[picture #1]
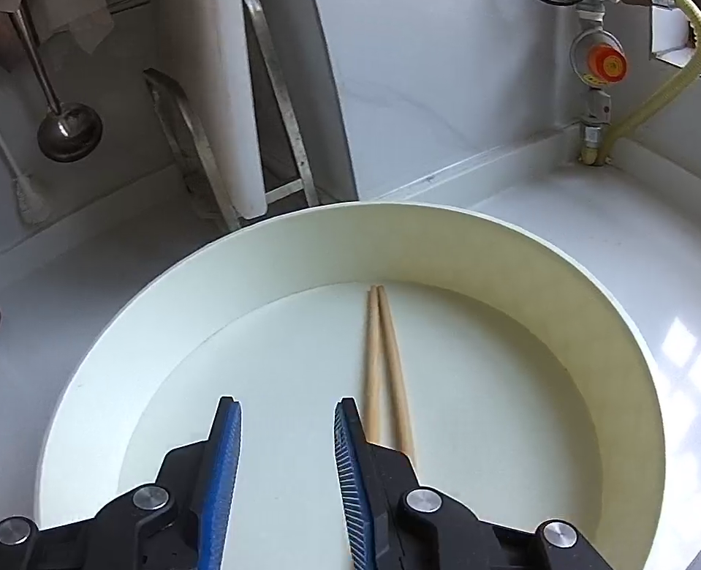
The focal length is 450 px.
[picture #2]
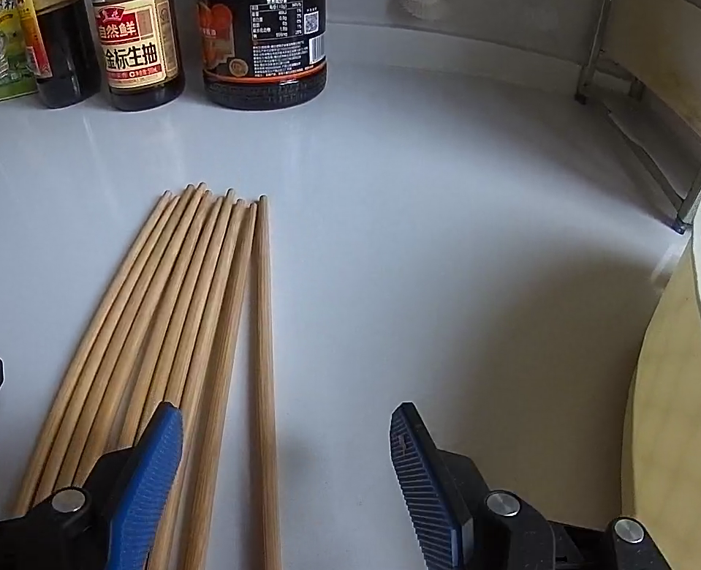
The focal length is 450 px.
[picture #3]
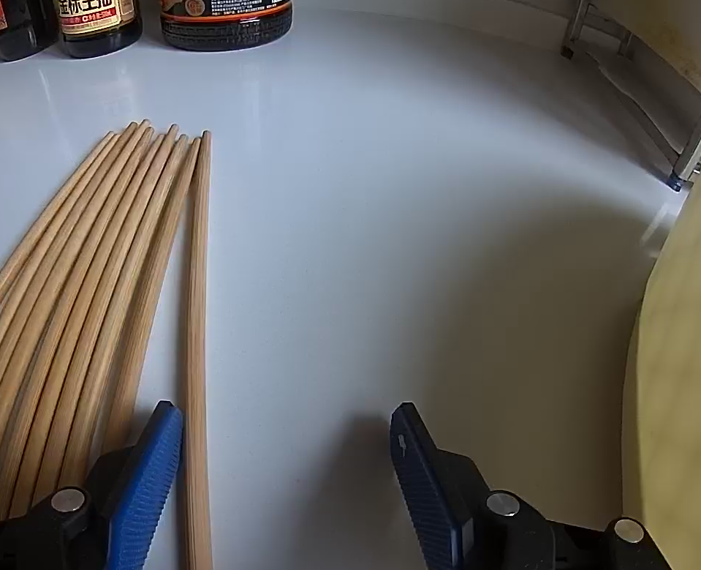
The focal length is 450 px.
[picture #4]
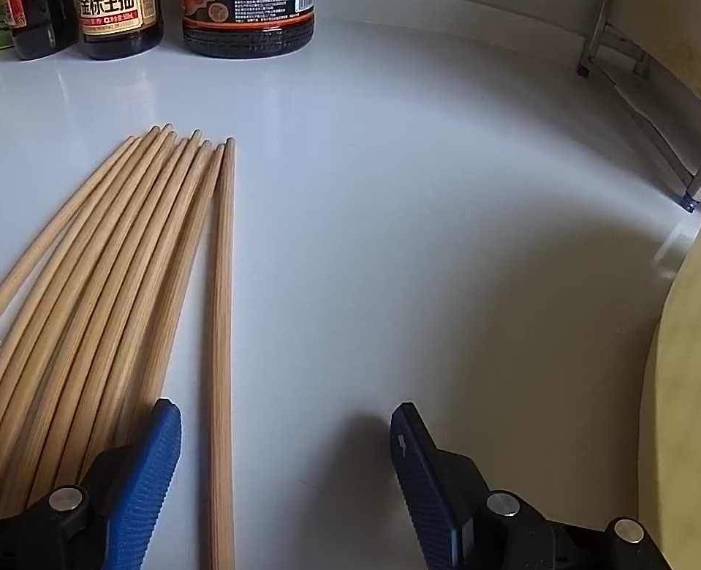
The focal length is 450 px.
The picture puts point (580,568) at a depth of 2.5 inches.
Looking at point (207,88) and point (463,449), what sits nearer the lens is point (463,449).
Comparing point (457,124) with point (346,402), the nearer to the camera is point (346,402).
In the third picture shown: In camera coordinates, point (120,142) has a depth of 7.7 inches.
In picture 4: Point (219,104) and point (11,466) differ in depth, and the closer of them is point (11,466).
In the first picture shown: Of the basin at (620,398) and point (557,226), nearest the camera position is the basin at (620,398).
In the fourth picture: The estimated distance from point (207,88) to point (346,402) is 8.6 inches.
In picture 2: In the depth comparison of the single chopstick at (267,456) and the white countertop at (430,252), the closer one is the single chopstick.
